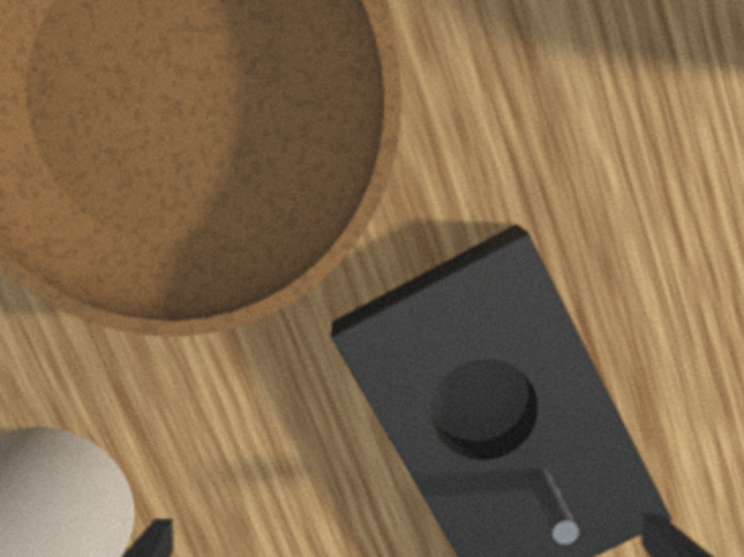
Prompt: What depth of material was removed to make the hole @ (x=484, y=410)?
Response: 13 millimeters.

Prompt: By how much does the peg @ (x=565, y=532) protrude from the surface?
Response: 29 millimeters.

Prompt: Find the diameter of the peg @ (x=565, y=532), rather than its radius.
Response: 6 millimeters.

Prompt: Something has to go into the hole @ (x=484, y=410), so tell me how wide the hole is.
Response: 30 millimeters.

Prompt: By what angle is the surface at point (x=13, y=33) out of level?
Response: 30°.

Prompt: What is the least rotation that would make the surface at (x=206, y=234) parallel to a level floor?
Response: 0°.

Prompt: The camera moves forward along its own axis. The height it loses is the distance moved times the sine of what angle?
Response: 78°.

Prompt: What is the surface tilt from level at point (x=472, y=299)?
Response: 0°.

